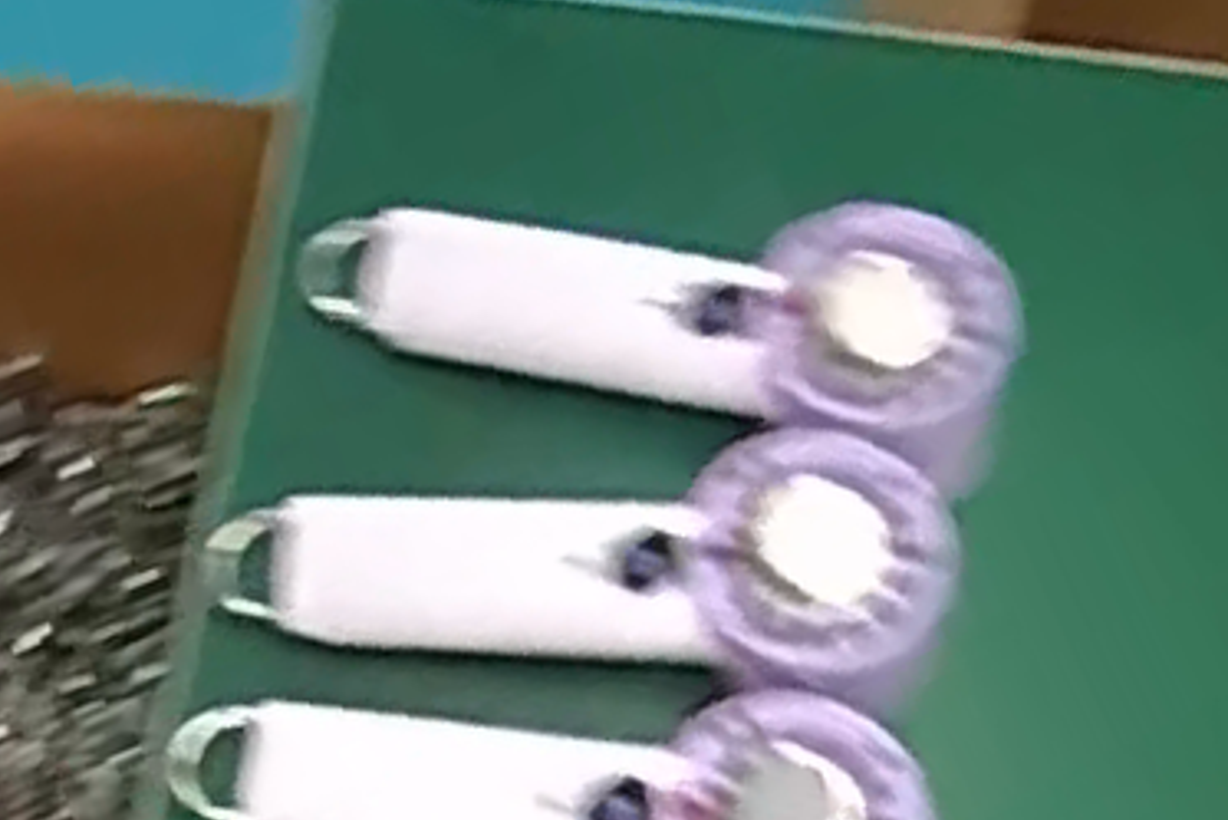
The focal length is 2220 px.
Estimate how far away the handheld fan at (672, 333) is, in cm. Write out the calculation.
Edge pixels: (307, 242), (995, 420)
Physical size ≈ 19.9 cm
Size in the image = √((995 − 307)² + (420 − 242)²) = 711 px
Depth = focal length × physical size ÷ size in the image = 2220 × 19.9 ÷ 711 = 62.1 cm
